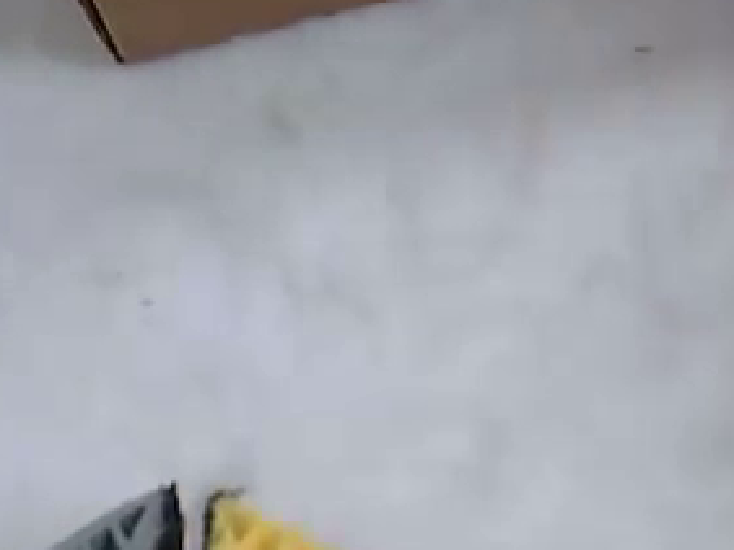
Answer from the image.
- Could you check which is nearer to the camera, point column 149, row 159 or point column 481, row 450?
- Point column 481, row 450 is nearer the lens.
- how far away is point column 465, row 206 from the camera in this shot
- Approximately 0.193 m.
- Quick one: depth of point column 711, row 73?
- Looks like 0.199 m.
